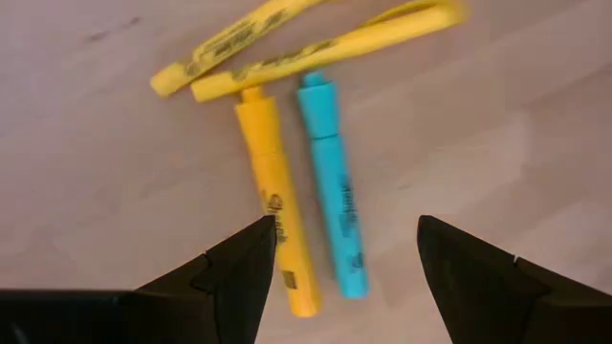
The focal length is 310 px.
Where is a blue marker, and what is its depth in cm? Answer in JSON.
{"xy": [317, 92], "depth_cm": 13.9}
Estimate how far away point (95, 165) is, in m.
0.129
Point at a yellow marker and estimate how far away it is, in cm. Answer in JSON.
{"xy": [258, 113], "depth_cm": 13.3}
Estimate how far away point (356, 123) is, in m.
0.163
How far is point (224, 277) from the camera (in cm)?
6.7
